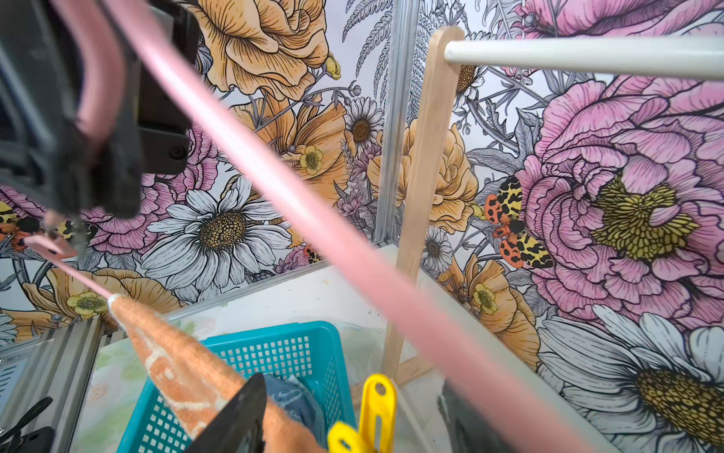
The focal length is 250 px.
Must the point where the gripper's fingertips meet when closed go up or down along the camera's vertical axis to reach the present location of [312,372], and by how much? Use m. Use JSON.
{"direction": "down", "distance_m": 0.163}

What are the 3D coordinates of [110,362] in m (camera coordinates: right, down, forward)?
(-0.443, 0.210, 0.456)

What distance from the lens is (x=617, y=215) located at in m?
0.327

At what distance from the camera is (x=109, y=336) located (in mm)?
522

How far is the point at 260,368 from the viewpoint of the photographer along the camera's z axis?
40.9 cm

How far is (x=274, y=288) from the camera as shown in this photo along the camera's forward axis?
60.2 cm

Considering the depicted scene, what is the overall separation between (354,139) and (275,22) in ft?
0.834

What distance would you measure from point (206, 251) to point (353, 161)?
397 millimetres

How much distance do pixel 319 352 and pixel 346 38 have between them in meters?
0.549

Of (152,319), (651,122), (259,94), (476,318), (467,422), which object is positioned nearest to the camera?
(467,422)

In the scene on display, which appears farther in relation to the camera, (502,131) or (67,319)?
(67,319)

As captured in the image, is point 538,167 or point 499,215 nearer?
point 538,167

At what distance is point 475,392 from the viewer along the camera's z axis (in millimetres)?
78

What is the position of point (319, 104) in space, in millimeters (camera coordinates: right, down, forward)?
(-75, -261, 535)

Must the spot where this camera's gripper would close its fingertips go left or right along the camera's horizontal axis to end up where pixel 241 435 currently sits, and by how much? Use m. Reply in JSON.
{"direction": "left", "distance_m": 0.033}

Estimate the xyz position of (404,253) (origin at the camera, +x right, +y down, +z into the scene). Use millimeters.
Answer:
(55, 18, 289)

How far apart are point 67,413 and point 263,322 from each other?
0.303m

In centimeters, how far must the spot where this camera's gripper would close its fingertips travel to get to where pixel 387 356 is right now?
32.4

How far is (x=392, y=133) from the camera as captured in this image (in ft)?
2.087

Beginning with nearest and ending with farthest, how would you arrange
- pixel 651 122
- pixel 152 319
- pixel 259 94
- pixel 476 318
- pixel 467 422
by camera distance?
pixel 467 422 → pixel 152 319 → pixel 651 122 → pixel 259 94 → pixel 476 318

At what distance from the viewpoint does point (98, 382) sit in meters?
0.431

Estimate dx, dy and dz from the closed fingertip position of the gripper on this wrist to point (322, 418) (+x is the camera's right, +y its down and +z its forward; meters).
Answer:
(-0.050, 0.201, 0.283)

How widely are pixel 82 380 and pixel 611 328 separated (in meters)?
0.846

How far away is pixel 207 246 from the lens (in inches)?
22.31

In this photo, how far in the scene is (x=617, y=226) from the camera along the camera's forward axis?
0.329 meters

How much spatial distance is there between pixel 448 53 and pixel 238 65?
40.2 centimetres

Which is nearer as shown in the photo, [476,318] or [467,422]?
[467,422]
